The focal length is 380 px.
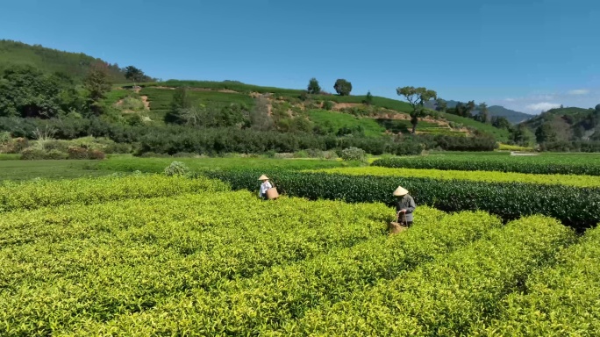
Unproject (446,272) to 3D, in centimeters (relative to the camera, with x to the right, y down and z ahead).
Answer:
(236, 167, 613)

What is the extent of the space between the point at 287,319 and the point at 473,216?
7.78 m

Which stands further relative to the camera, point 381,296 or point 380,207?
point 380,207

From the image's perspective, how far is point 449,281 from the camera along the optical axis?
585 cm

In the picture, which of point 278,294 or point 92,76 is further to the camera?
point 92,76

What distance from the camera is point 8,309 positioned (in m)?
4.84

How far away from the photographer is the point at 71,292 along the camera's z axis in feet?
17.9

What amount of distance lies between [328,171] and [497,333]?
22352 mm

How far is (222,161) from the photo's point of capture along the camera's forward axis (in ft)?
110

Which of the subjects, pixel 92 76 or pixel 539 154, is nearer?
pixel 539 154

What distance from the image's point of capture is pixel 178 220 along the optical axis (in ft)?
35.3

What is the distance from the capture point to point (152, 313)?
15.7ft

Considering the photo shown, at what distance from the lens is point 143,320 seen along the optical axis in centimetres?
459

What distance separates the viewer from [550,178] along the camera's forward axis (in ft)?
70.9

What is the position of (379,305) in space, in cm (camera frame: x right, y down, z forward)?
(102, 177, 491)

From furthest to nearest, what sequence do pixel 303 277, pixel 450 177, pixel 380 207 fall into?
1. pixel 450 177
2. pixel 380 207
3. pixel 303 277

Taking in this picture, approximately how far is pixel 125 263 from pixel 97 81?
8039cm

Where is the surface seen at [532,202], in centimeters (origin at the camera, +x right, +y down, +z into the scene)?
(818, 119, 1340)

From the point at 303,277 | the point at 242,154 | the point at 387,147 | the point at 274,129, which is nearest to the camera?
the point at 303,277

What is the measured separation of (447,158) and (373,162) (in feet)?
26.2

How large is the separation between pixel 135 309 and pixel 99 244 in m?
3.38

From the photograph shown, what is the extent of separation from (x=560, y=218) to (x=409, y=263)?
8.80 m

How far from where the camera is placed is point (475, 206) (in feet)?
47.4
